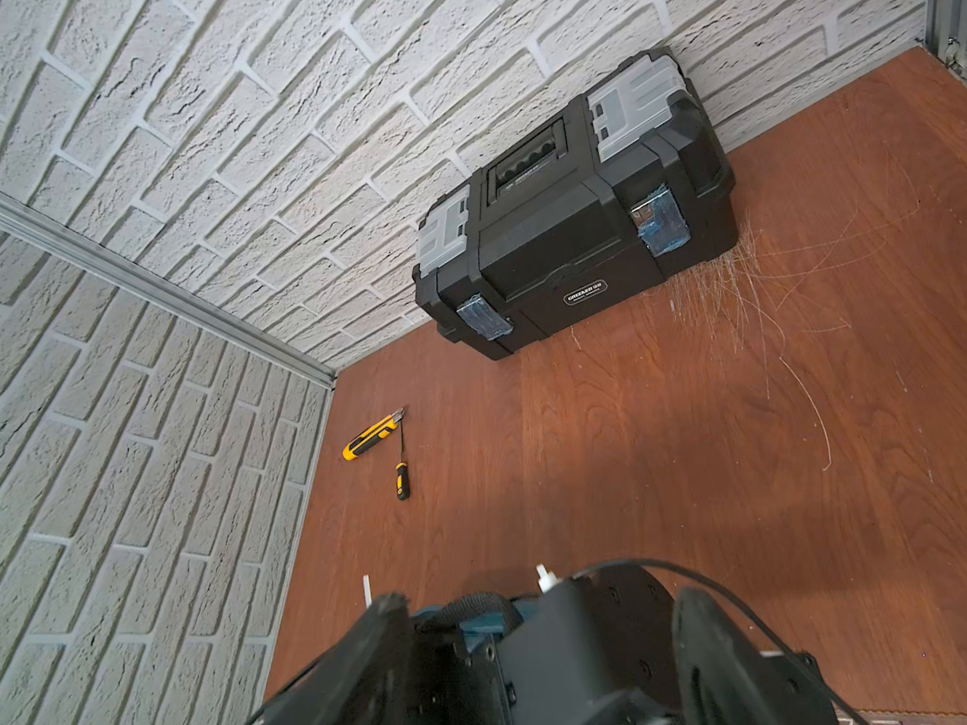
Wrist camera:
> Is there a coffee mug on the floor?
No, there isn't one.
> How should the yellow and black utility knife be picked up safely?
Grasp it by its handle, keeping clear of the blade end.
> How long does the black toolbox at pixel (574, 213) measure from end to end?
39.0 cm.
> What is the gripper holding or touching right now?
The gripper isn't holding or touching anything.
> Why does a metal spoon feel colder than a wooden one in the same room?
Metal conducts heat away from your hand faster than wood does.
